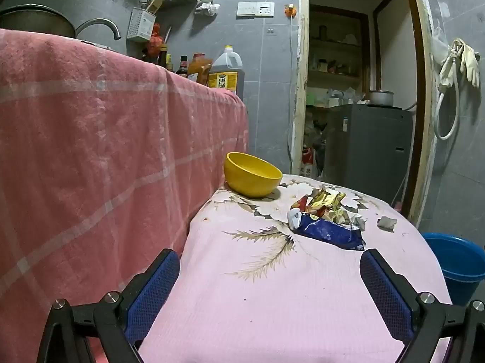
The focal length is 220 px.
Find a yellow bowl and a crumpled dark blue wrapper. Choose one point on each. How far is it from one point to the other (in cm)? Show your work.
Yellow bowl: pixel (253, 174), depth ≈ 44.2 cm
Crumpled dark blue wrapper: pixel (332, 232), depth ≈ 33.5 cm
Difference in the image plane ≈ 16.6 cm
Depth difference = 44.2 - 33.5 = 10.7 cm
Distance = sqrt(difference in the image plane^2 + depth difference^2) = sqrt(16.6^2 + 10.7^2) = 19.7 cm
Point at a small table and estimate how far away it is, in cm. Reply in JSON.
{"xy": [266, 322], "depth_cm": 18.5}
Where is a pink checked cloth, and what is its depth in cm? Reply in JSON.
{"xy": [89, 135], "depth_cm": 12.3}
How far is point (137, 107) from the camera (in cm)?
18.1
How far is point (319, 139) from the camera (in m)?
1.843
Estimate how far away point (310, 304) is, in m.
0.211
